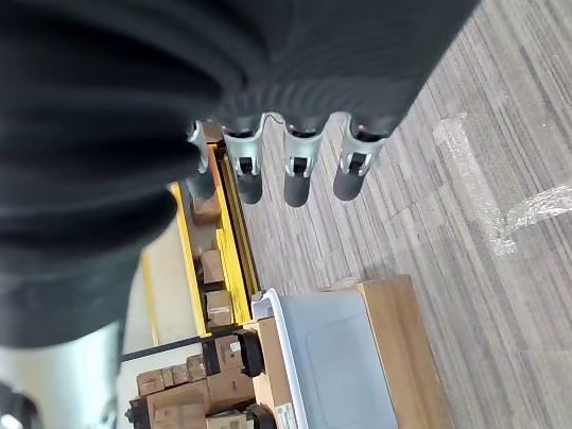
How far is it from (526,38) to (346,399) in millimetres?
942

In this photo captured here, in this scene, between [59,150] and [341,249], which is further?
[341,249]

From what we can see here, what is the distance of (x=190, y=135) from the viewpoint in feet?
0.264

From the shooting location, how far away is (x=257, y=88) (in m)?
0.087

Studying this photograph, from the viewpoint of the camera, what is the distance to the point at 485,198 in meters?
0.865

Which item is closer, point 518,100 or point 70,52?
point 70,52

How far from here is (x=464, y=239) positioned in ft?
3.060

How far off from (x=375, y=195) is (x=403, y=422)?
72.6 centimetres

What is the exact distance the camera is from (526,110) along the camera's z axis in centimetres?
76.2

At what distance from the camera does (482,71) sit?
0.841 meters

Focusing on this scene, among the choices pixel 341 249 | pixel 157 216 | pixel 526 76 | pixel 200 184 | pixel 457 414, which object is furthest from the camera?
pixel 341 249

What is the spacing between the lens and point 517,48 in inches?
30.21

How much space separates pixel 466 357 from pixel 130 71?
1.129 meters

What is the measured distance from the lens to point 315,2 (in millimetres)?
66

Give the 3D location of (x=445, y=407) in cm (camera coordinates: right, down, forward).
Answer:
(48.1, 58.6, 102.7)

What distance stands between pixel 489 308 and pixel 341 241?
67.7 cm

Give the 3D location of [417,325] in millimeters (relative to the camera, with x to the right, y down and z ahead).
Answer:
(409, 349, 1072)

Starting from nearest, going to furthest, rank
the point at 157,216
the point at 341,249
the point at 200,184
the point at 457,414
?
the point at 157,216, the point at 200,184, the point at 457,414, the point at 341,249

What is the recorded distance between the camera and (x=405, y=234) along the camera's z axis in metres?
1.124

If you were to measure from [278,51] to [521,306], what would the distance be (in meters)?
0.947

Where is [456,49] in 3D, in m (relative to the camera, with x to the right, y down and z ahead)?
(0.409, -0.396, 0.892)

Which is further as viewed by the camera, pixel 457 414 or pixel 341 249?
pixel 341 249

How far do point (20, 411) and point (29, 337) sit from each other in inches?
1.09
